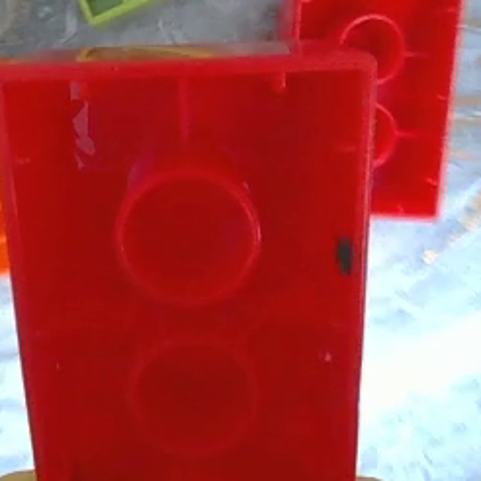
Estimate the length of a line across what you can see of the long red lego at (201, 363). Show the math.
Physical size ~ 3.1 cm
Edges: (21, 367), (360, 360)
Size in pixels = sqrt((360 - 21)**2 + (367 - 360)**2) = 339 px
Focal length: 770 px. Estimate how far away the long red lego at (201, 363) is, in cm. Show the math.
Depth = focal length * physical size / size in pixels = 770 * 3.1 / 339 = 7.0 cm
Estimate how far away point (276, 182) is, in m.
0.065
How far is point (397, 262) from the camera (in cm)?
17.5
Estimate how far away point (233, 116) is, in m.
0.064
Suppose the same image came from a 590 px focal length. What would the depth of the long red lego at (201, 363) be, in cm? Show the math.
Depth = focal length * physical size / size in pixels = 590 * 3.1 / 339 = 5.4 cm
